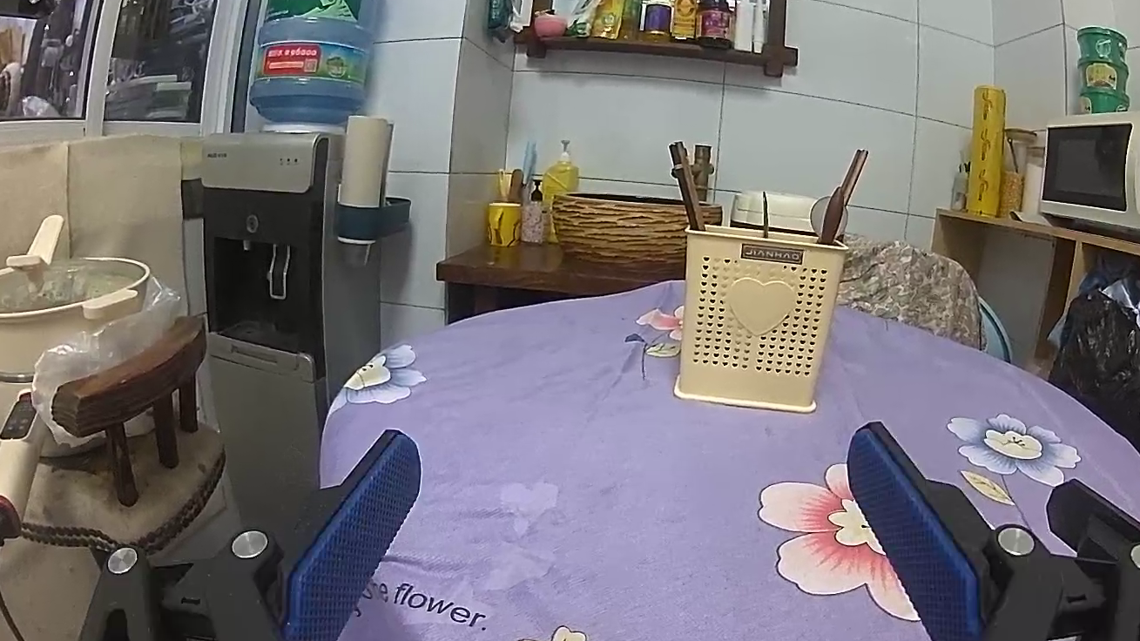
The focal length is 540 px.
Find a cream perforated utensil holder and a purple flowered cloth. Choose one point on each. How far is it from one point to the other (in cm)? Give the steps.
Cream perforated utensil holder: at (760, 297), depth ~ 44.6 cm
Purple flowered cloth: at (634, 596), depth ~ 22.9 cm
Gap in the image plane ~ 17.6 cm
Depth gap = 44.6 - 22.9 = 21.7 cm
Total distance = sqrt(gap in the image plane**2 + depth gap**2) = sqrt(17.6**2 + 21.7**2) = 27.9 cm
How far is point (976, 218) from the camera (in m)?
1.19
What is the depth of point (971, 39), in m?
1.31
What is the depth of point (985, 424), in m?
0.43
